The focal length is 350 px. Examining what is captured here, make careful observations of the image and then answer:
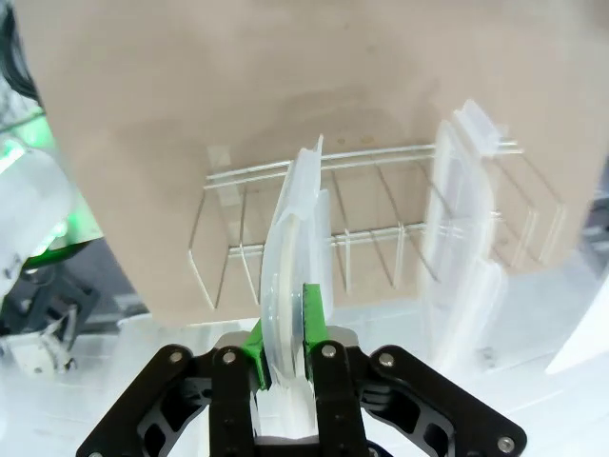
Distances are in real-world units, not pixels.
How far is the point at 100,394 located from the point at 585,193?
2138 millimetres

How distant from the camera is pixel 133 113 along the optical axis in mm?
265

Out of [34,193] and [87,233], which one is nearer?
[34,193]

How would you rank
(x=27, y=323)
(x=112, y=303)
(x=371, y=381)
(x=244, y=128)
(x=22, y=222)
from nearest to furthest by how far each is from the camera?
1. (x=371, y=381)
2. (x=244, y=128)
3. (x=22, y=222)
4. (x=27, y=323)
5. (x=112, y=303)

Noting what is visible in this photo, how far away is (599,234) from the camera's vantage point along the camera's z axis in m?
1.472

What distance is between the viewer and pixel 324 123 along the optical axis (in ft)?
0.920

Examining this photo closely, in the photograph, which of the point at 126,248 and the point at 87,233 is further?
the point at 87,233

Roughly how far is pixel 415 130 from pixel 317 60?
0.344 ft

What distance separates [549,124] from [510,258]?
177 mm

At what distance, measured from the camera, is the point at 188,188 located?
314 millimetres

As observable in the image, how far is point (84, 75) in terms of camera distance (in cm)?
23.8

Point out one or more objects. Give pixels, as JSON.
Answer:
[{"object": "clear lid", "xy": [296, 219]}, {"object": "wire rack", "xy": [381, 233]}]

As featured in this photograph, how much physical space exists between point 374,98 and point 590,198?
1.024 feet

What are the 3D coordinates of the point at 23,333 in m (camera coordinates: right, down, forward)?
(-1.457, 0.507, 1.282)

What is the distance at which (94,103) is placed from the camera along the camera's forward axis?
0.834 ft

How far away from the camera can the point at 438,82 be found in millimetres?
257

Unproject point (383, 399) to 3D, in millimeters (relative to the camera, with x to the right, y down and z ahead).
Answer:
(23, 51, 98)

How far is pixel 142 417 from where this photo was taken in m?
0.078
